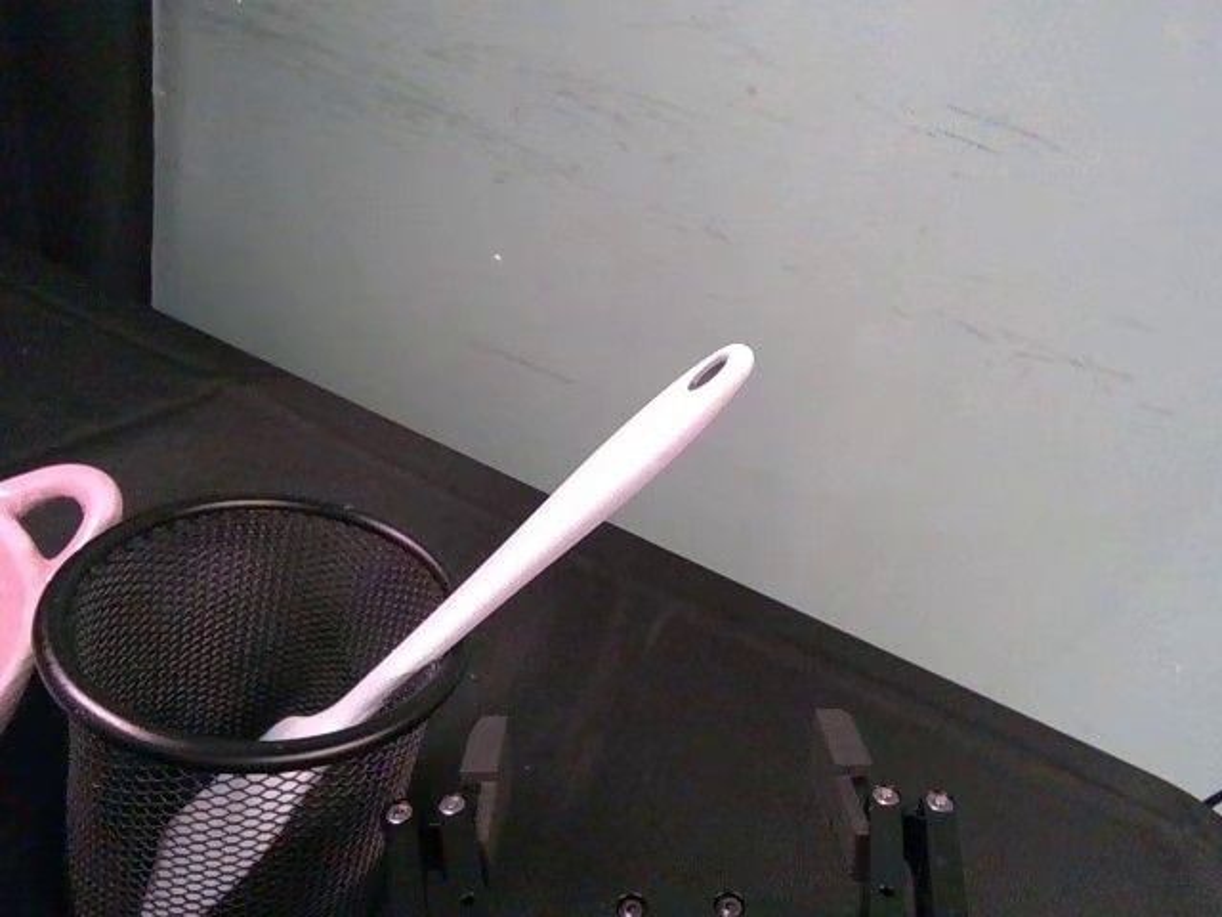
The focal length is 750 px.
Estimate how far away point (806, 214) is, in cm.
62.4
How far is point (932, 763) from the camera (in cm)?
34.7
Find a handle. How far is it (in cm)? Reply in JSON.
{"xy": [642, 447], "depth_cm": 16.5}
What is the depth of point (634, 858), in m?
0.27
